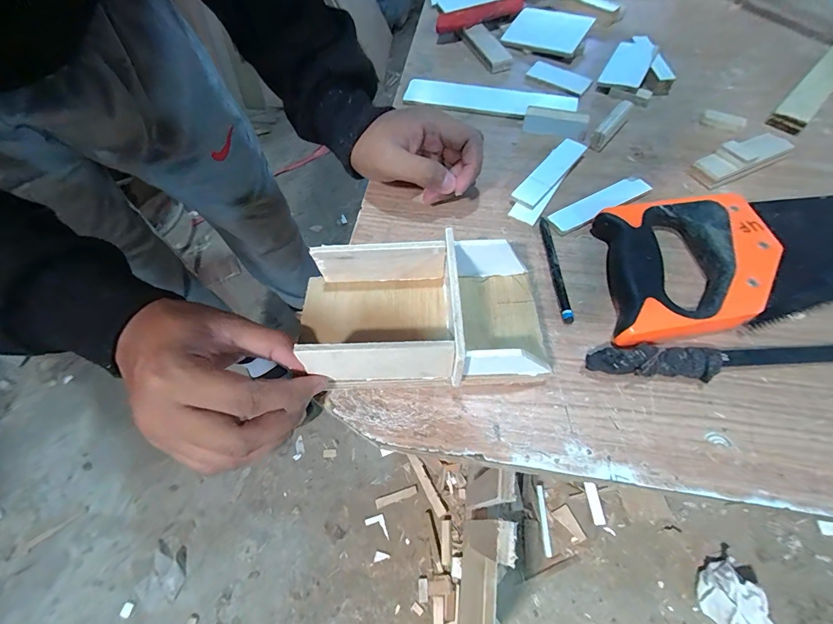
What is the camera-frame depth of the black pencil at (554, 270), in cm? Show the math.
Edges: (541, 217), (569, 324)
True size across the line of sight ≈ 8.9 cm
Apparent size = sqrt((569 - 541)^2 + (324 - 217)^2) = 111 px
Focal length ≈ 370 px
Depth = focal length * true size / apparent size = 370 * 8.9 / 111 = 29.7 cm
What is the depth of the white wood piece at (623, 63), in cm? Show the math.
Edges: (645, 36), (616, 87)
True size across the line of sight ≈ 6.7 cm
Apparent size = sqrt((645 - 616)^2 + (87 - 36)^2) = 59 px
Depth = focal length * true size / apparent size = 370 * 6.7 / 59 = 42.0 cm
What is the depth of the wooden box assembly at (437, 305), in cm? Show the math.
Edges: (294, 347), (541, 330)
True size across the line of sight ≈ 16.1 cm
Apparent size = sqrt((541 - 294)^2 + (347 - 330)^2) = 248 px
Depth = focal length * true size / apparent size = 370 * 16.1 / 248 = 24.0 cm
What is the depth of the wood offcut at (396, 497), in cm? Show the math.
Edges: (375, 505), (417, 488)
True size across the line of sight ≈ 10.7 cm
Apparent size = sqrt((417 - 375)^2 + (505 - 488)^2) = 45 px
Depth = focal length * true size / apparent size = 370 * 10.7 / 45 = 88.0 cm
